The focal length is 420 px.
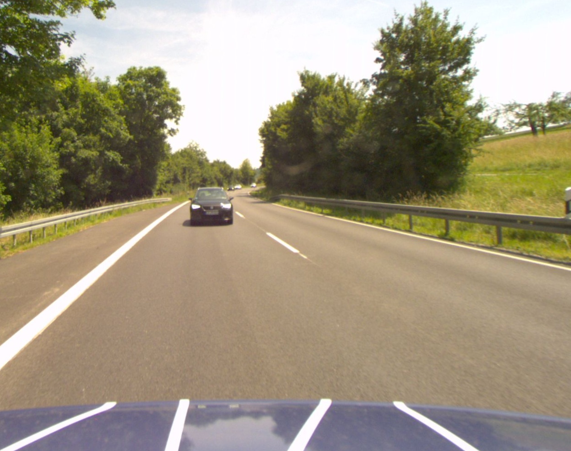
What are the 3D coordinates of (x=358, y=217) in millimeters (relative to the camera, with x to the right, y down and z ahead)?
(3386, -503, 22822)

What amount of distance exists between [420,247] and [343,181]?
21.1 m

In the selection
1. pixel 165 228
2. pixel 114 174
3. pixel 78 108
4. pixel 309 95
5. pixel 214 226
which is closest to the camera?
pixel 165 228

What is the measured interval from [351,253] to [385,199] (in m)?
15.5

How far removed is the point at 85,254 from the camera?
33.9ft

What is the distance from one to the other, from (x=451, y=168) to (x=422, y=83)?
4.56m

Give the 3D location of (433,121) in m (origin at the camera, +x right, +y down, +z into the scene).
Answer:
(6.44, -4.87, 21.04)

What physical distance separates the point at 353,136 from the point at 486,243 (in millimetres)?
16167

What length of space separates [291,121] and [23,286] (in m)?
37.2

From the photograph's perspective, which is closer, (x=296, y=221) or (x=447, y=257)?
(x=447, y=257)

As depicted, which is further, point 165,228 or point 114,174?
point 114,174

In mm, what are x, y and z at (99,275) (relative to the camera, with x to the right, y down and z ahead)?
(-3716, 1033, 7844)

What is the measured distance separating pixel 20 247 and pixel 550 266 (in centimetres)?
1371

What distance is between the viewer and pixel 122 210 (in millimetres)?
26256

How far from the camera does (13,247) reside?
12794mm

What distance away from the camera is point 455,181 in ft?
72.3

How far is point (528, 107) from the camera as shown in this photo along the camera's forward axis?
55.7 meters

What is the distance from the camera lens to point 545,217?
41.5 ft

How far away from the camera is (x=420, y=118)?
76.1ft

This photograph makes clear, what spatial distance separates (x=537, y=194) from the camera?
16.7m

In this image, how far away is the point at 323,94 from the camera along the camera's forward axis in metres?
41.2

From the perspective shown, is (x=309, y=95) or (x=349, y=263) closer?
(x=349, y=263)

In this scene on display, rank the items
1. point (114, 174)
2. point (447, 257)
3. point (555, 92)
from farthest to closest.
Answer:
point (555, 92)
point (114, 174)
point (447, 257)
